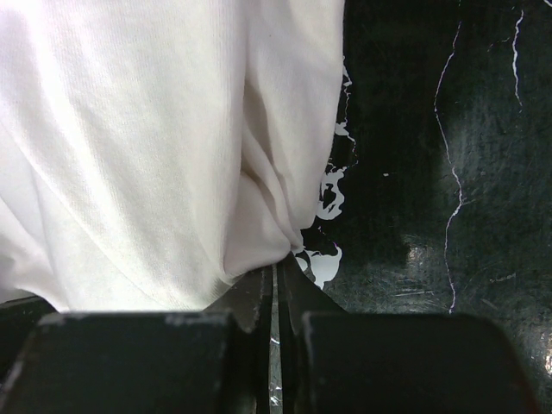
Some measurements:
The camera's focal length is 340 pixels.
- I want to know how far the spot at pixel (499, 40) is from the camera. Round it.
- Looking through the camera, the spot at pixel (499, 40) is about 10 centimeters away.
- Could you estimate how far the spot at pixel (145, 37) is from the camera? Round it.
- The spot at pixel (145, 37) appears at a camera distance of 10 centimeters.
- What is the depth value of the spot at pixel (363, 95)? Round it.
- The depth of the spot at pixel (363, 95) is 12 centimeters.
